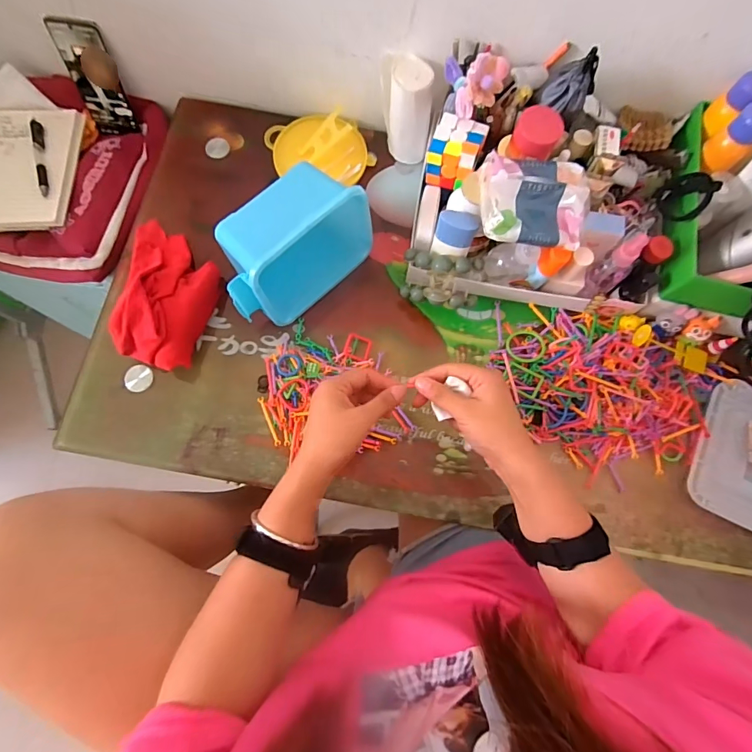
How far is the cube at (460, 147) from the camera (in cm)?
52.2
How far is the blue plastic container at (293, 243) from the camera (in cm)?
53.4
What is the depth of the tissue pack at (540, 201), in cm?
46.3
